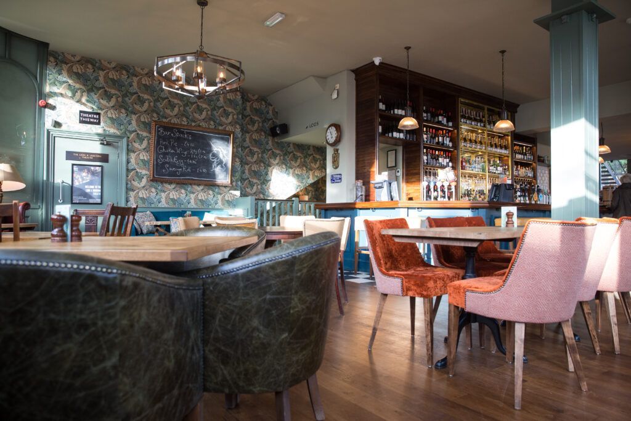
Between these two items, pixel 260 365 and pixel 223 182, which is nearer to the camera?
pixel 260 365

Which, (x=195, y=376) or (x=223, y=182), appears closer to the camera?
(x=195, y=376)

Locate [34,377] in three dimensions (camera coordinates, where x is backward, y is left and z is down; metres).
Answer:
(-0.82, 0.55, 0.33)

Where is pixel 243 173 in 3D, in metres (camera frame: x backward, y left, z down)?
(-8.63, 1.51, -0.77)

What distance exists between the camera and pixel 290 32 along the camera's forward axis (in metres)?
5.94

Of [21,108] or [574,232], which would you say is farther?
[21,108]

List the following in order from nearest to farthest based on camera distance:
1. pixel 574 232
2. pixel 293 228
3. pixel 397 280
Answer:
1. pixel 574 232
2. pixel 397 280
3. pixel 293 228

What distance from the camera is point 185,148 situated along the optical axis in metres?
7.63

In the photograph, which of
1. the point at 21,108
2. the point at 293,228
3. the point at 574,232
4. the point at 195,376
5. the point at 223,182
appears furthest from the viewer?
the point at 223,182

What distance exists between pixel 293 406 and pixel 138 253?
1100mm

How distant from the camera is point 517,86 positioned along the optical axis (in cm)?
845

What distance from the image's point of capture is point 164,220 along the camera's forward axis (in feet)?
23.9

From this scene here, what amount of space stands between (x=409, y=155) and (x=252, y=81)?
3392 mm

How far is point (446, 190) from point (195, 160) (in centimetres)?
455

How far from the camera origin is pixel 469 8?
529 cm

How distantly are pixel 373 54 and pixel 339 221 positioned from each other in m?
3.94

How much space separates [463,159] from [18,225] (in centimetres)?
814

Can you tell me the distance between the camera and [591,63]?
424cm

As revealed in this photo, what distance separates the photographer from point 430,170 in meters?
8.30

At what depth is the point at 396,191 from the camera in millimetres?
6363

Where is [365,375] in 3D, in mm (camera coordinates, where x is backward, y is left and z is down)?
(-2244, -268, 894)

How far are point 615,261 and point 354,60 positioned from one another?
5.26m

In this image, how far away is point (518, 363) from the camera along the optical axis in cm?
189
